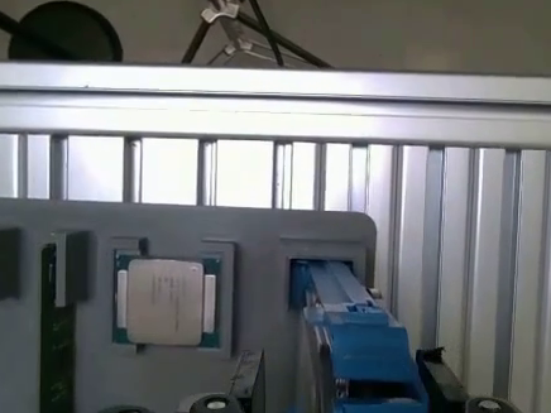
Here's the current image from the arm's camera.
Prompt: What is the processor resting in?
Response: A grey holder

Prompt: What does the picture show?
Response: A computer processor and other parts sit in a grey holder in front of a ribbed metal surface, with a blue object in a slot on the right.

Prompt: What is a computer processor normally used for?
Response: Running a computer's instructions

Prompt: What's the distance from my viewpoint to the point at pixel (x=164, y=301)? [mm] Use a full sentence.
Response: The z-distance from the camera to the point at pixel (x=164, y=301) is 246 mm.

